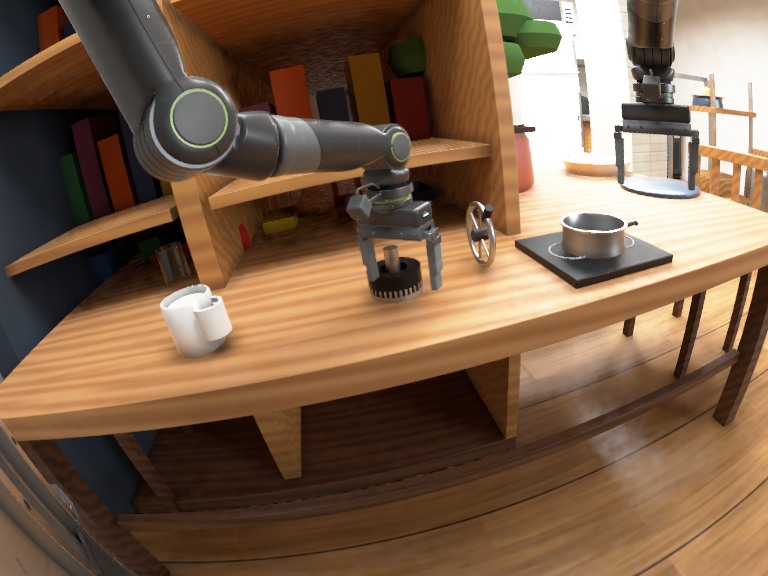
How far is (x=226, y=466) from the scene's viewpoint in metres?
1.256

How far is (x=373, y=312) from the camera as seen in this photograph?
0.673 metres

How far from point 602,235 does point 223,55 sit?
4.515 ft

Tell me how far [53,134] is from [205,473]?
1377 millimetres

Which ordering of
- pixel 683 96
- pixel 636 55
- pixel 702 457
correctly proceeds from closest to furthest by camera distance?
pixel 636 55 → pixel 702 457 → pixel 683 96

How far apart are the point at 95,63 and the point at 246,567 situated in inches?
49.35

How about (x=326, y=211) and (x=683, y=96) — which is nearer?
(x=326, y=211)

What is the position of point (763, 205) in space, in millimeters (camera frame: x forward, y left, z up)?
(2142, -3150, 685)

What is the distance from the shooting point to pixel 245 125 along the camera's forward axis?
1.142 feet

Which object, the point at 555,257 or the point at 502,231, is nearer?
the point at 555,257

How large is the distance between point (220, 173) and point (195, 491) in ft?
4.074

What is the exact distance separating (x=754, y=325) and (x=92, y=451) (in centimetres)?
219.9

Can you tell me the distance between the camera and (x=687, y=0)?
3032 millimetres

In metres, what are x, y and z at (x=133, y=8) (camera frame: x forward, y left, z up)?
(0.240, 0.224, 0.250)

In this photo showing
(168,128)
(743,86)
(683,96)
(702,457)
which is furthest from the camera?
(683,96)

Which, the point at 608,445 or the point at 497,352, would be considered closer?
the point at 497,352

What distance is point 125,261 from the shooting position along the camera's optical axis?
136.8cm

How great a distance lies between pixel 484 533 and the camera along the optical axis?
0.957m

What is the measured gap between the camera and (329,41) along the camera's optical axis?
142.4 cm

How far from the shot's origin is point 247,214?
4.265 ft

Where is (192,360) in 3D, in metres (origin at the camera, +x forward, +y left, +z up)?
(0.610, 0.326, -0.123)

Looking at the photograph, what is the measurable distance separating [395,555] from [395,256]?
84.8 centimetres

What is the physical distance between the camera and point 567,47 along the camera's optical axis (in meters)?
3.521
